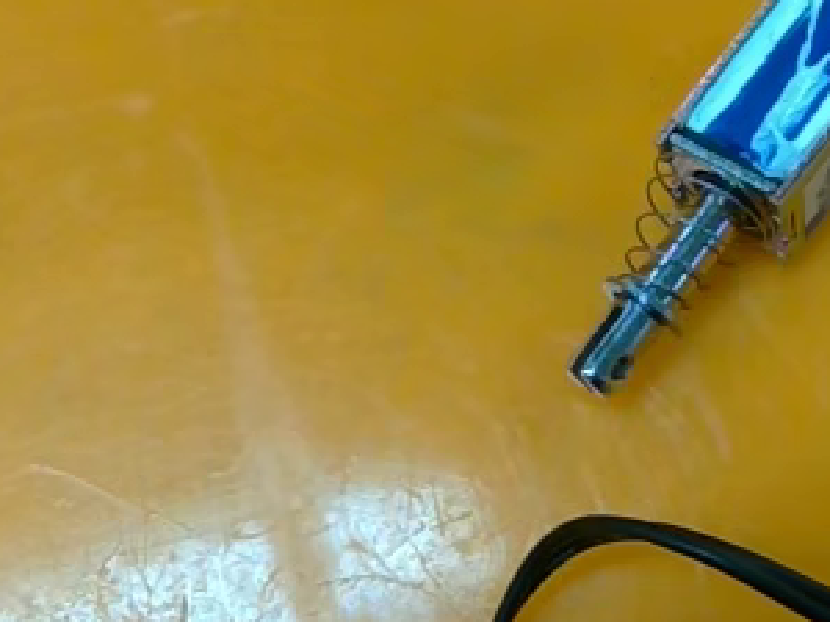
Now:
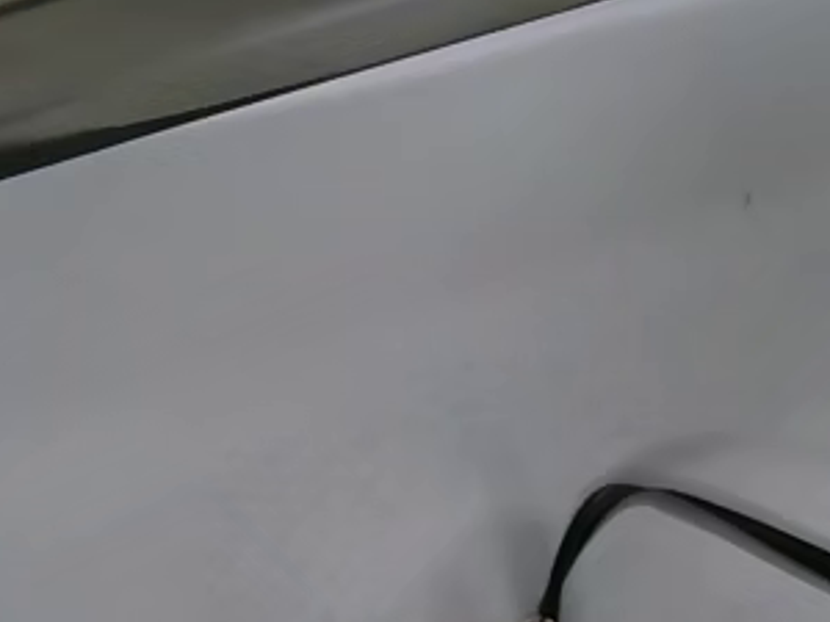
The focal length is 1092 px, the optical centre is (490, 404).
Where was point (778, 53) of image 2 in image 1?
out of view
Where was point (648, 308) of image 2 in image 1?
out of view
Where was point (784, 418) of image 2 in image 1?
out of view
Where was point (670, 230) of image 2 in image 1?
out of view
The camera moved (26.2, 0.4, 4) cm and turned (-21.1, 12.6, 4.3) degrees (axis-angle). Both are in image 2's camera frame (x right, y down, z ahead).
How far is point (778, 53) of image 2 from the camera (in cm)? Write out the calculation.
Same point in image 1: out of view, so can't triangulate
Depth: about 12.0 cm
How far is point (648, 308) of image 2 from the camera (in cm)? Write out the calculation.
Same point in image 1: out of view, so can't triangulate
Depth: about 12.2 cm
